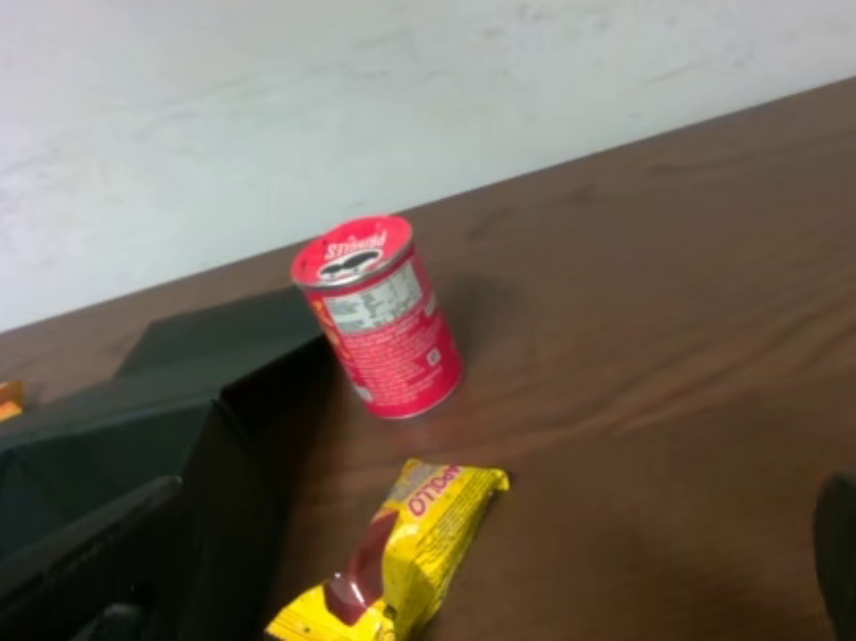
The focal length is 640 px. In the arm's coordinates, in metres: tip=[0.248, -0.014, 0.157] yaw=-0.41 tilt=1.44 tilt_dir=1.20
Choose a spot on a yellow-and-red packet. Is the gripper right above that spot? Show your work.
Yellow-and-red packet: pixel (398, 551)
Going straight down, the gripper lands: below the image
Error right in the image ≈ -0.086 m
Error up in the image ≈ 0.109 m
Image right, in the arm's axes = (cos(yaw), sin(yaw)) = (cos(-0.41), sin(-0.41)) = (0.917, -0.399)
Image up, in the arm's axes = (-sin(yaw), cos(yaw)) = (0.399, 0.917)
Move = error right × image right + error up × image up = -0.086 × (0.917, -0.399) + 0.109 × (0.399, 0.917) = (-0.035, 0.134) m
Target = tip + move = (0.248, -0.014) + (-0.035, 0.134) = (0.213, 0.120) m
Length of the move = √((-0.035)² + 0.134²) = 0.138 m
Lined up (within 0.02 m)? 0.138 ≥ 0.02, so no
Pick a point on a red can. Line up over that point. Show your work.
Red can: pixel (380, 319)
Going straight down, the gripper lands: below the image
Error right in the image ≈ -0.095 m
Error up in the image ≈ 0.221 m
Image right, in the arm's axes = (cos(yaw), sin(yaw)) = (cos(-0.41), sin(-0.41)) = (0.917, -0.399)
Image up, in the arm's axes = (-sin(yaw), cos(yaw)) = (0.399, 0.917)
Move = error right × image right + error up × image up = -0.095 × (0.917, -0.399) + 0.221 × (0.399, 0.917) = (0.001, 0.241) m
Target = tip + move = (0.248, -0.014) + (0.001, 0.241) = (0.249, 0.227) m
Length of the move = √(0.001² + 0.241²) = 0.241 m
Lined up already (within 0.02 m)? 0.241 ≥ 0.02, so no
